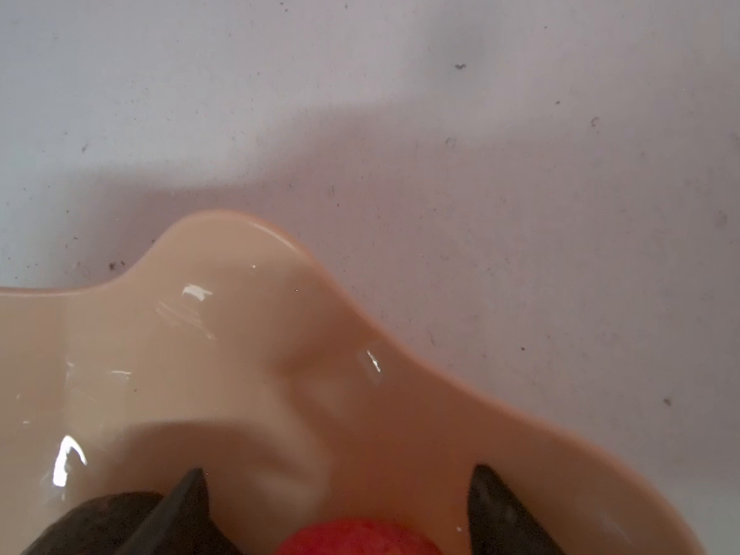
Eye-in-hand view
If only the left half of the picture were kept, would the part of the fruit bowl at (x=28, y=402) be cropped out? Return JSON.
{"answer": "no"}
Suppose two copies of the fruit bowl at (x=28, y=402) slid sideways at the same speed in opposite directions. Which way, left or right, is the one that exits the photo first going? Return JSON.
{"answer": "left"}
